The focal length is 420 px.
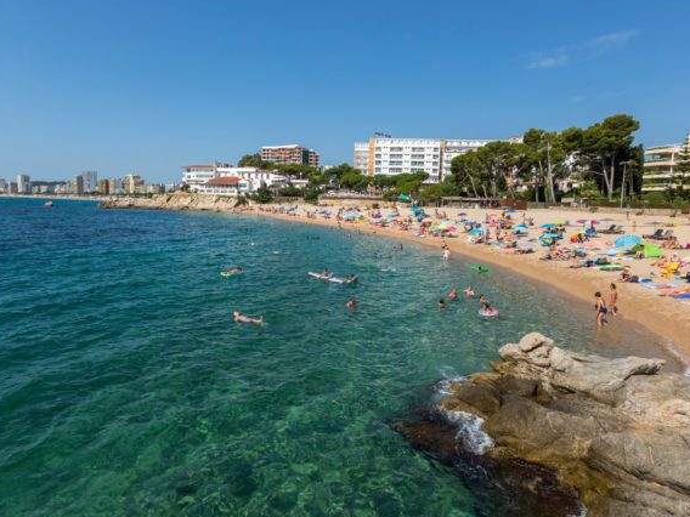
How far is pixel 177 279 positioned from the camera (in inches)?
1110

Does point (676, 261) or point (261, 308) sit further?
point (676, 261)

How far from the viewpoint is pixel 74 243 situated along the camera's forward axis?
45.3 m

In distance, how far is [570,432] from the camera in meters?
9.51

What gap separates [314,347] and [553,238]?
30.7 meters

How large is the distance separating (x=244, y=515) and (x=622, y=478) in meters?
7.28

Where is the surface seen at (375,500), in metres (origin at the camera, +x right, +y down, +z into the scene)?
(0.62, 4.88, 8.64)

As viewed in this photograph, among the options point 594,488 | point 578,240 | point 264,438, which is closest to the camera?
point 594,488

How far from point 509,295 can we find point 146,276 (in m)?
23.9

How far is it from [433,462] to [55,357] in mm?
13350

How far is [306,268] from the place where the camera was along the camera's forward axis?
108ft

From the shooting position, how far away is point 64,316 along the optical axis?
19504 millimetres

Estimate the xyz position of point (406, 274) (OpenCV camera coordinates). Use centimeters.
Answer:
(454, 119, 3115)

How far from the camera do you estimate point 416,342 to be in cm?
1701

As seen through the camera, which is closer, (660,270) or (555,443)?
(555,443)

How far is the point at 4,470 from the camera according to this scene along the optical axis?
364 inches

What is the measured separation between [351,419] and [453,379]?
13.1 ft

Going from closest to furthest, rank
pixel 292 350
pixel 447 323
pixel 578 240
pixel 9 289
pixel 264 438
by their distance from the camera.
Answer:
1. pixel 264 438
2. pixel 292 350
3. pixel 447 323
4. pixel 9 289
5. pixel 578 240

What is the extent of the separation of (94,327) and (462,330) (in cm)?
1600

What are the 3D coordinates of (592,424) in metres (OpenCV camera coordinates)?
(5.54, 3.71, 9.56)

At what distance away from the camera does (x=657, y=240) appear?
3489 cm

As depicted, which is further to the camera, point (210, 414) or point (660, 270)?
point (660, 270)

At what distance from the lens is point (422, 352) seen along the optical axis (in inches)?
629
